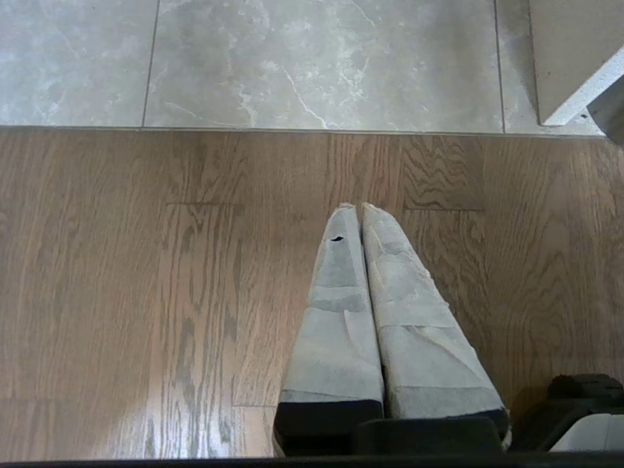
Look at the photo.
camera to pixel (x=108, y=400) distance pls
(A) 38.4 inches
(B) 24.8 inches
B
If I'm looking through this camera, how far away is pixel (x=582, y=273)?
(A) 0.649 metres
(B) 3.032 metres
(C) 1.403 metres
A
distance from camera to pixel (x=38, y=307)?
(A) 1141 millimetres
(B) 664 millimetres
B
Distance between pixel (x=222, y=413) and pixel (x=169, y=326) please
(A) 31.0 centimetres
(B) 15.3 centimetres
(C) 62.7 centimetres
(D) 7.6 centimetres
B
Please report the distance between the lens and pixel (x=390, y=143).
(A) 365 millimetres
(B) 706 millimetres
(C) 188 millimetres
B
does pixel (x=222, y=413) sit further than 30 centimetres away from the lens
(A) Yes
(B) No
A
